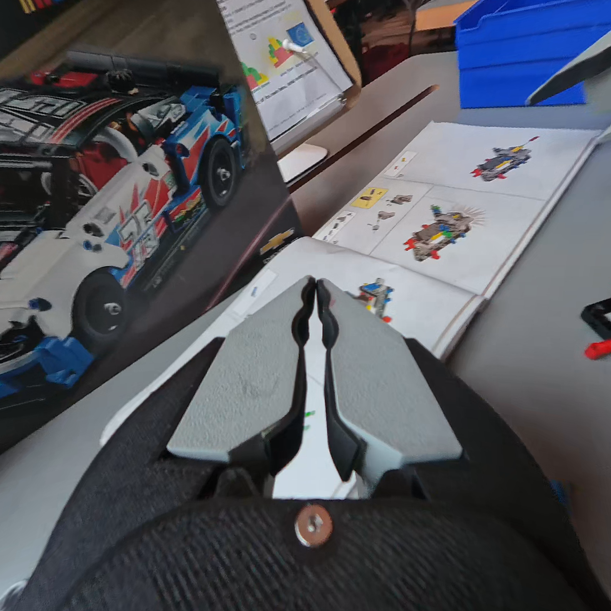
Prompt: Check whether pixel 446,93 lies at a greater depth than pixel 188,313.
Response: yes

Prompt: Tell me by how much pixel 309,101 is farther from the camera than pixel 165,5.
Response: approx. 197 millimetres

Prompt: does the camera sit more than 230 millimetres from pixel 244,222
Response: yes

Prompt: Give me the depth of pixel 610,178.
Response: approx. 271 millimetres

